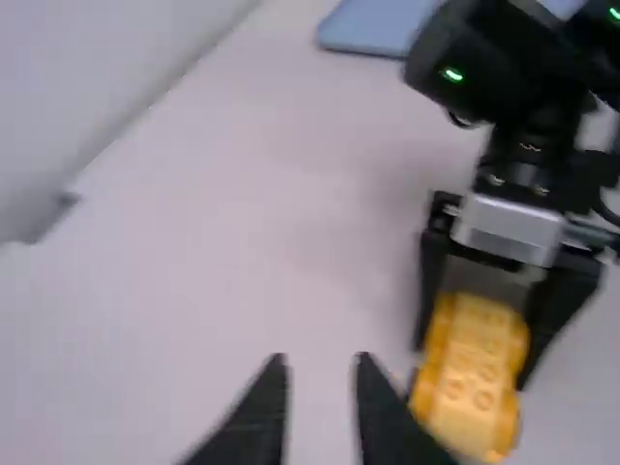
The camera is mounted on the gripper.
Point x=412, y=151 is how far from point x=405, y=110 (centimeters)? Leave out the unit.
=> 6.8
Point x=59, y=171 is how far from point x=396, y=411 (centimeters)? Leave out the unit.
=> 46.4
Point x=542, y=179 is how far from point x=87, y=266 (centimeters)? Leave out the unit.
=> 35.4
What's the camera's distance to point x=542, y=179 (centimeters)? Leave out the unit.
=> 20.9
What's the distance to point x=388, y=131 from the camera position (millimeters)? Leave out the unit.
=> 403
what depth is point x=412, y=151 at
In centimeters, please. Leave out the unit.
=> 38.1
